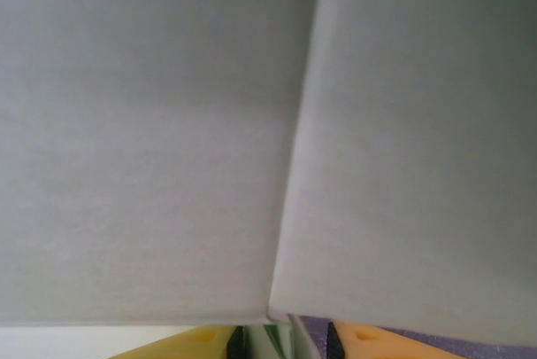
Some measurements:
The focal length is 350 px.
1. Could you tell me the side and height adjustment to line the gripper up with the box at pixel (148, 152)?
I'd say 21 mm to the left and 56 mm up.
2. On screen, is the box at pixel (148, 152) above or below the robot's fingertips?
The box at pixel (148, 152) appears above the robot's fingertips in the image.
